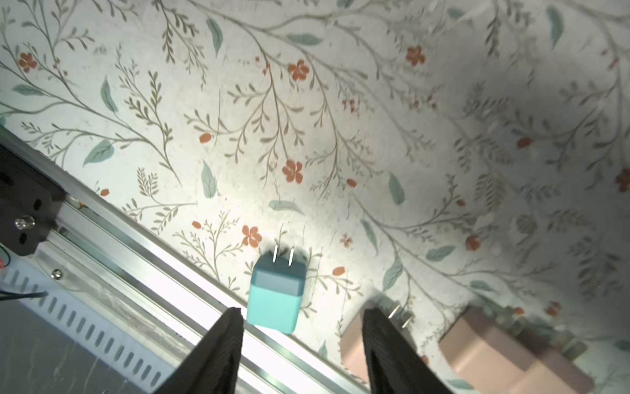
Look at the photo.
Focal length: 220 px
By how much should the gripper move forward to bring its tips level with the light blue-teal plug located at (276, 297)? 5.5 centimetres
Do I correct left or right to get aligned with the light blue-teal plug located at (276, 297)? left
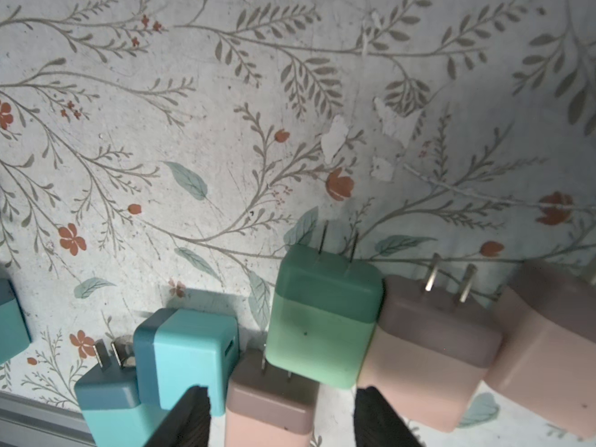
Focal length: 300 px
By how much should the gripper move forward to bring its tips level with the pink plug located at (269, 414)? 2.4 centimetres
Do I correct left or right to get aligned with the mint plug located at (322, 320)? right
